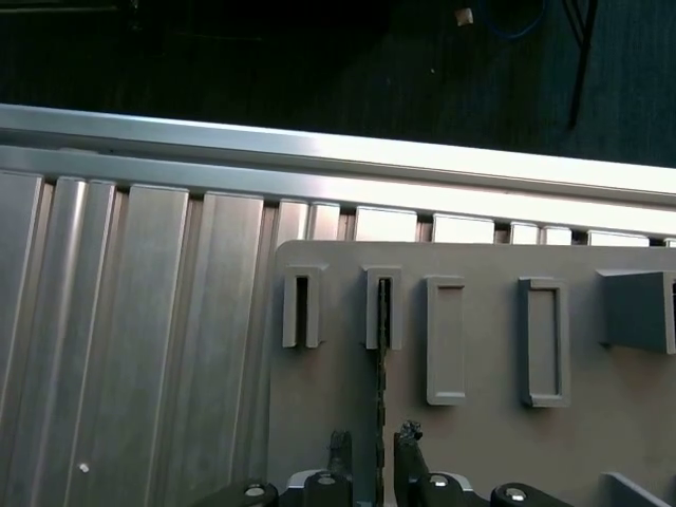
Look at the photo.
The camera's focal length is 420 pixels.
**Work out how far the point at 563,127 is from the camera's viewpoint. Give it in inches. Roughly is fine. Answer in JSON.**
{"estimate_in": 40}

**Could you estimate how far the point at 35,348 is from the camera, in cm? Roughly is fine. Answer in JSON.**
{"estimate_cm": 21}

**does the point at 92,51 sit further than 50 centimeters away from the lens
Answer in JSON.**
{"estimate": true}

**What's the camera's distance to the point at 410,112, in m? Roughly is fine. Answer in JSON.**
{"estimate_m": 1.02}

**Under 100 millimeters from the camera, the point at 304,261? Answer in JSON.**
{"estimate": false}

